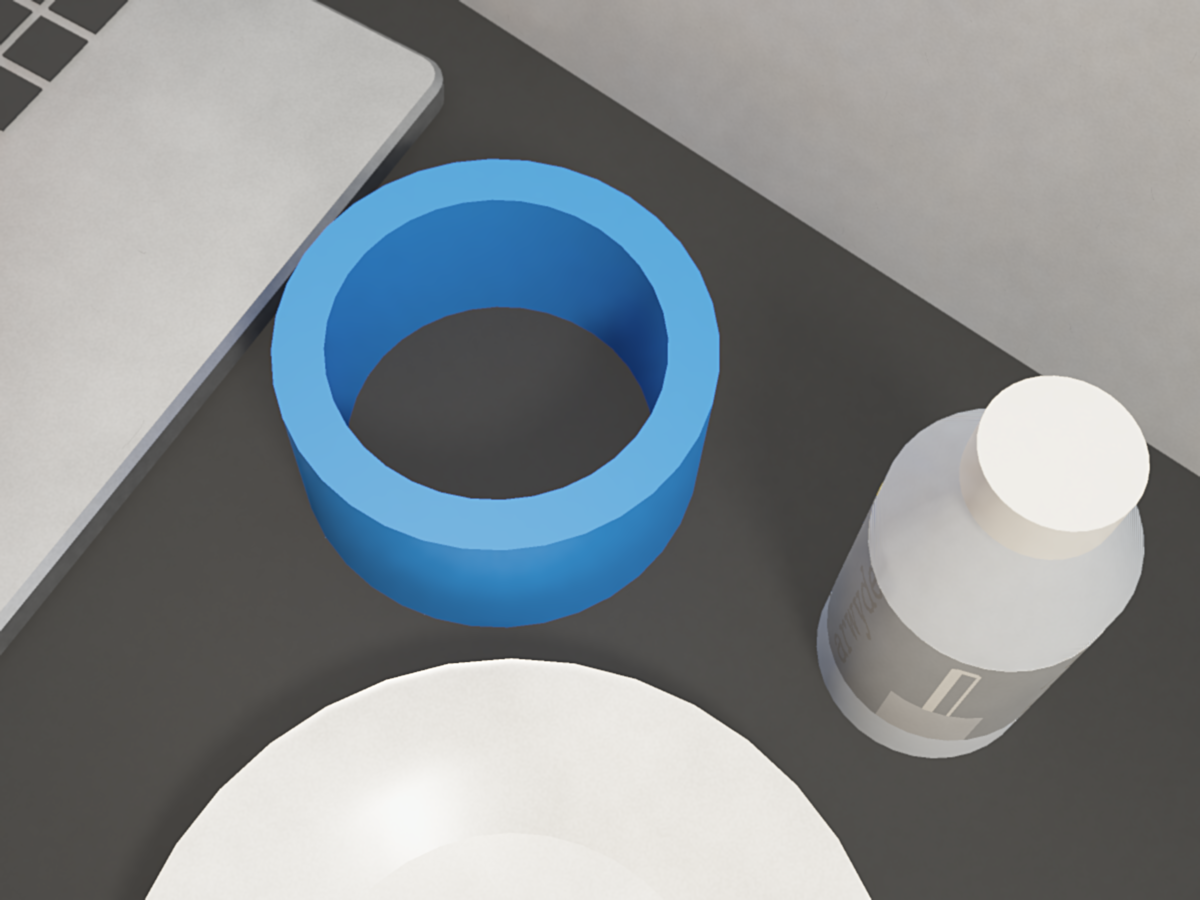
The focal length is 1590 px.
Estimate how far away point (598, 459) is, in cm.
39.2
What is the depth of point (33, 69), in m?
0.421
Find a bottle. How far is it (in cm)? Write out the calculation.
Location: (986, 567)
Edges: (890, 469), (1079, 654)
Size in the image = sqrt((1079 - 890)^2 + (654 - 469)^2) = 264 px
Actual size ≈ 5.0 cm
Distance from the camera = focal length * actual size / size in the image = 1590 * 5.0 / 264 = 30.1 cm
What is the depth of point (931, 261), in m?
0.402
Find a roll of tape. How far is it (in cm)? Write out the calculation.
Location: (488, 261)
Edges: (442, 619), (533, 162)
Size in the image = sqrt((533 - 442)^2 + (619 - 162)^2) = 466 px
Actual size ≈ 10.8 cm
Distance from the camera = focal length * actual size / size in the image = 1590 * 10.8 / 466 = 36.8 cm
